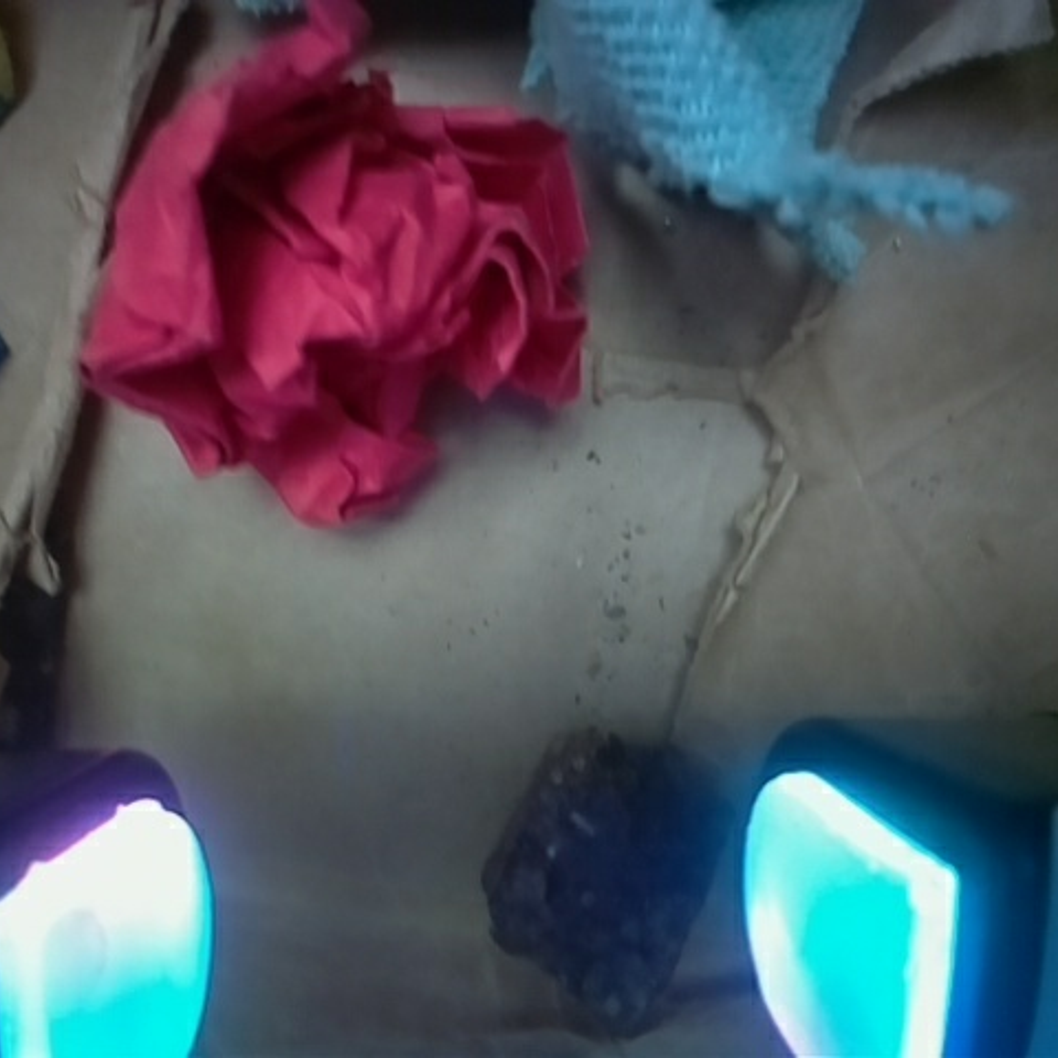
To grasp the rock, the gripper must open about 2.9cm.
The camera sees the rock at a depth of 9.7cm.
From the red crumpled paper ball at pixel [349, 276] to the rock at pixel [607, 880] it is 8.3cm.
